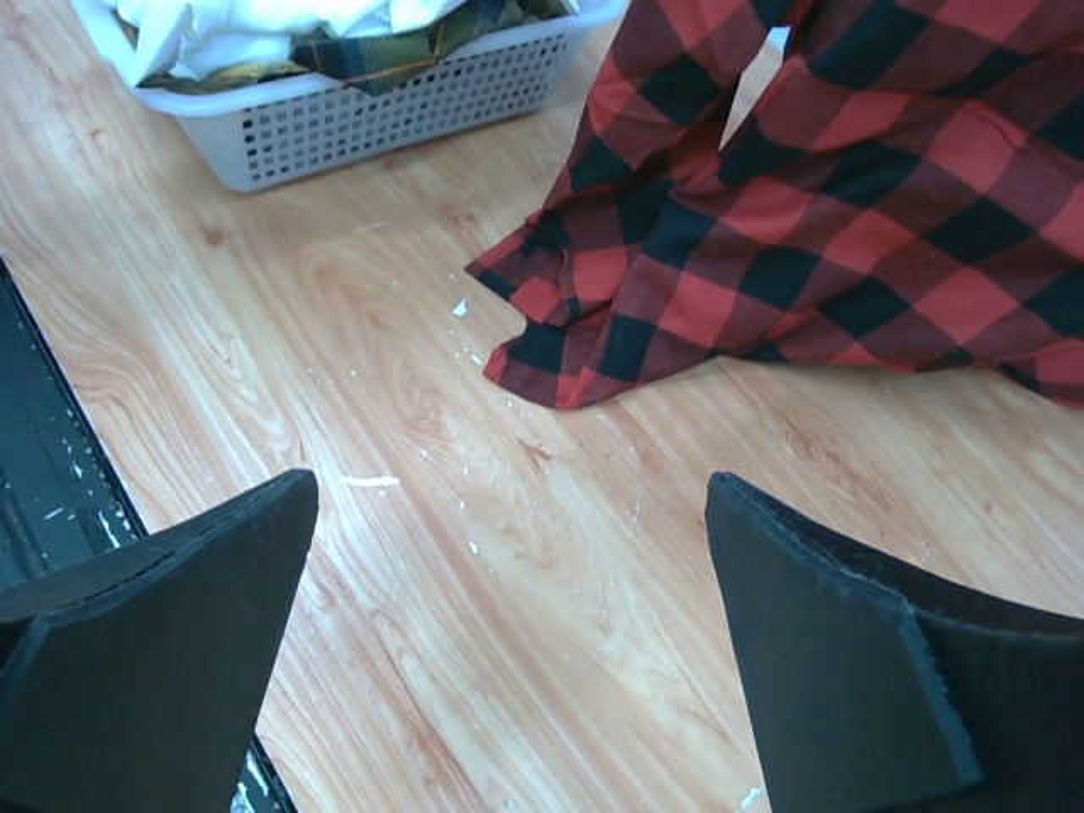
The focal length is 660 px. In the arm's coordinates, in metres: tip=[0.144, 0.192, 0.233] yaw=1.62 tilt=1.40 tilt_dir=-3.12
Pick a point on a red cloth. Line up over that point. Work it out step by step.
Red cloth: at (886, 219)
Where the gripper would land: (446, 655)
Error right in the picture: about 0.234 m
Error up in the picture: about 0.229 m
Picture right, in the arm's axes = (cos(yaw), sin(yaw)) = (cos(1.62), sin(1.62)) = (-0.049, 0.999)
Picture up, in the arm's axes = (-sin(yaw), cos(yaw)) = (-0.999, -0.049)
Move = error right * picture right + error up * picture up = 0.234 * (-0.049, 0.999) + 0.229 * (-0.999, -0.049) = (-0.240, 0.223) m
New position = tip + move = (0.144, 0.192) + (-0.240, 0.223) = (-0.096, 0.415) m
Length of the move = sqrt((-0.240)^2 + 0.223^2) = 0.328 m
Lined up to begin with (within 0.02 m)? 0.328 >= 0.02, so no
